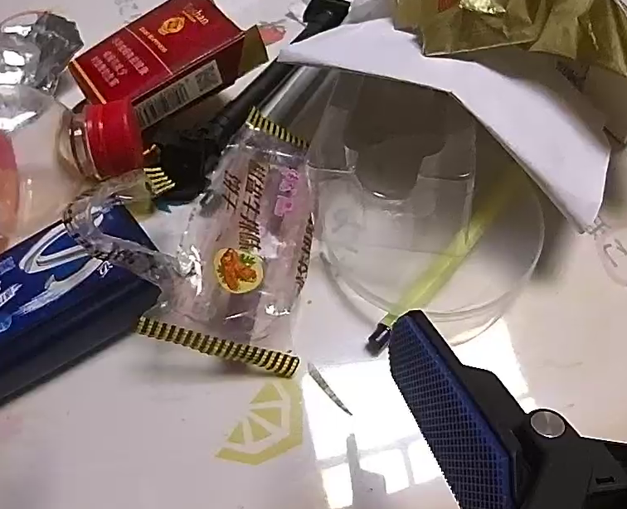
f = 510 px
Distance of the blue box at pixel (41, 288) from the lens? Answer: 6.5 in
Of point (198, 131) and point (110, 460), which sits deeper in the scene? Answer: point (198, 131)
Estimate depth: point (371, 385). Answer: 6.9 in
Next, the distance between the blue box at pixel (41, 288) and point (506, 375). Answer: 6.8 in
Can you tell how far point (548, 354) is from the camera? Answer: 7.1 in
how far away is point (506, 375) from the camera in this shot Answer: 6.9 in
